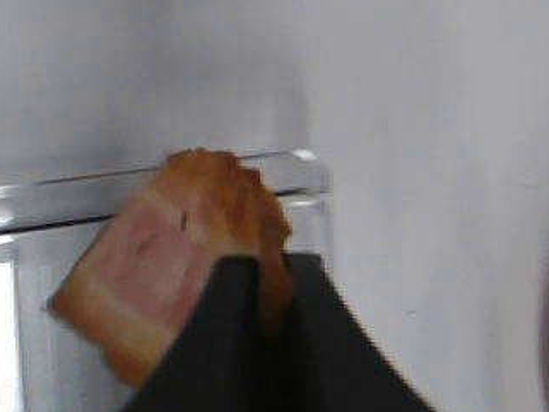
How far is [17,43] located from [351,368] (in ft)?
0.708

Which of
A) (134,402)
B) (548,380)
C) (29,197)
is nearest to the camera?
(134,402)

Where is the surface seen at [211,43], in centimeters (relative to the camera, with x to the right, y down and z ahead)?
(-2.2, -5.6, 28.6)

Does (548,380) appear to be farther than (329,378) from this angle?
Yes

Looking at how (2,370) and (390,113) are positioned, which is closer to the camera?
(2,370)

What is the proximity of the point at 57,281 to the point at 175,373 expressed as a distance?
0.204 meters

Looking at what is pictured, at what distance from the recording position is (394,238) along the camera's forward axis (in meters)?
0.308

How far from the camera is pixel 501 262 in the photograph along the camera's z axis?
12.53 inches

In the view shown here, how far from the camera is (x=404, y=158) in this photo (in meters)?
0.306

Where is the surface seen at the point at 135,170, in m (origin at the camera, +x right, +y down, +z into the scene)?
(-0.047, -0.012, 0.284)

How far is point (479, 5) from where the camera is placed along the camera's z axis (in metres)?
0.306

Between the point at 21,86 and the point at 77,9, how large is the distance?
0.103 feet

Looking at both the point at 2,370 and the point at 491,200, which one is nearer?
the point at 2,370

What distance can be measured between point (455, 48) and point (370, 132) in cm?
4.5

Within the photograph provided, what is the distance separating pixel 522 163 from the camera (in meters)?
0.316

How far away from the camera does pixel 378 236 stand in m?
0.307

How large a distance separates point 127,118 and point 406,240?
0.109 m

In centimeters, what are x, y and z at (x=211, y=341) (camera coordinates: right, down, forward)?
(-0.7, 1.5, 9.5)

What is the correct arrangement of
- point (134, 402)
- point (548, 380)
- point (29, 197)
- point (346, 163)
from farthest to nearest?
1. point (548, 380)
2. point (346, 163)
3. point (29, 197)
4. point (134, 402)

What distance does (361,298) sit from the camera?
0.307 metres

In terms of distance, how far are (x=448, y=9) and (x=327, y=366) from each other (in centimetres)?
23.9

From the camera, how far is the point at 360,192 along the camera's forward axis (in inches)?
11.94

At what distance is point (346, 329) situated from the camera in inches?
3.83
